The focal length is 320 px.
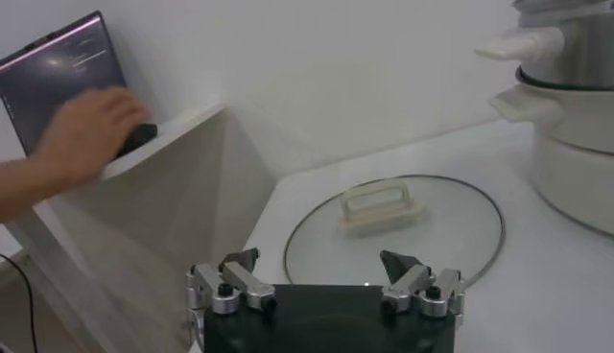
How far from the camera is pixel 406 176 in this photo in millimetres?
524

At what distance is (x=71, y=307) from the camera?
82.2cm

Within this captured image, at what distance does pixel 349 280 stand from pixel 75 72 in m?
0.72

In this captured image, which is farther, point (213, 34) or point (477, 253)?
point (213, 34)

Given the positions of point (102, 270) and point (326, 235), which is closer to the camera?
point (326, 235)

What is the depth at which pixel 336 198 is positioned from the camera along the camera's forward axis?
536 mm

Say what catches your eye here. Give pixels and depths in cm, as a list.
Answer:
- lid [394, 225]: 41.8 cm

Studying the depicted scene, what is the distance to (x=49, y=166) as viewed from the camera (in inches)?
14.53

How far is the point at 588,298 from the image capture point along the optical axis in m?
0.25

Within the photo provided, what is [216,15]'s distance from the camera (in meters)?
0.61

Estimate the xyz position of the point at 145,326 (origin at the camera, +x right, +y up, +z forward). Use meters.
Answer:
(-0.563, -0.512, 1.079)

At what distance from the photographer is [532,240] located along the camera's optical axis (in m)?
0.32

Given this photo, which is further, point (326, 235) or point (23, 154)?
point (23, 154)

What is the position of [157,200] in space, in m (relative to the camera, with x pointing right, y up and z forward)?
(-0.394, -0.060, 0.822)

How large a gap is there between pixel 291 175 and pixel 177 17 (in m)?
0.39

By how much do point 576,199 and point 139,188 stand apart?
2.837ft

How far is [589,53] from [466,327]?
240mm

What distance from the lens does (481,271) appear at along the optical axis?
0.31 metres
